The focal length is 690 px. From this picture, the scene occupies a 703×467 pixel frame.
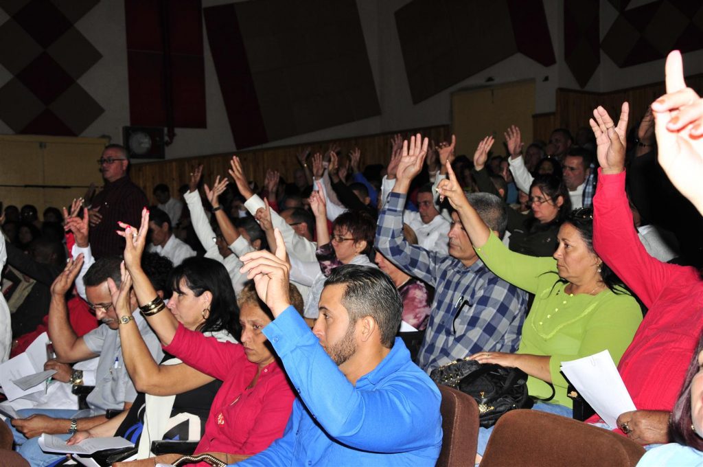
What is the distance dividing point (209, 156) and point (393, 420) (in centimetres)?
983

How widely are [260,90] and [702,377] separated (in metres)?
10.6

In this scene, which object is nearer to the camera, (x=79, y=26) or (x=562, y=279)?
(x=562, y=279)

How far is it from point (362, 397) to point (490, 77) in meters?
9.49

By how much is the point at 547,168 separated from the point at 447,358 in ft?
10.2

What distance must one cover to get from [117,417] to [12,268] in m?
2.44

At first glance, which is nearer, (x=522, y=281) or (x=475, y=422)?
(x=475, y=422)

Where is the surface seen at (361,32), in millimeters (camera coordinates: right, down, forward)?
(171, -3448, 11914)

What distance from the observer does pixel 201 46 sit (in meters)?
11.0

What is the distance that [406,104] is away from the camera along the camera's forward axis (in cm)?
1172

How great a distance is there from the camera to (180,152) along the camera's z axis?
36.0ft

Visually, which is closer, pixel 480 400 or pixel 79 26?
pixel 480 400

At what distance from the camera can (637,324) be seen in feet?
8.36

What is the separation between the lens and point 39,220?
10047 millimetres

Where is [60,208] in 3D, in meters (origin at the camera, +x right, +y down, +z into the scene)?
(-4.29, -0.37, 10.21)

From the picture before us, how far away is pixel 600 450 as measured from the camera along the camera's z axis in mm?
1504

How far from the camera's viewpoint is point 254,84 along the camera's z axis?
1132 centimetres

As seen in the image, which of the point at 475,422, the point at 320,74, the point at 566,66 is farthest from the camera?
the point at 320,74

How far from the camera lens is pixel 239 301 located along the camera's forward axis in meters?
2.63

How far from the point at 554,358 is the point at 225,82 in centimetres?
953

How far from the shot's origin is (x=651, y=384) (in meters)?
2.07

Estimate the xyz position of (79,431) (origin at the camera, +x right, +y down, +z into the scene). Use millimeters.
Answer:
(-1175, 857, 3002)

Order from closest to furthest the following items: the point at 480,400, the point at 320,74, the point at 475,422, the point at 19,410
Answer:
the point at 475,422 → the point at 480,400 → the point at 19,410 → the point at 320,74
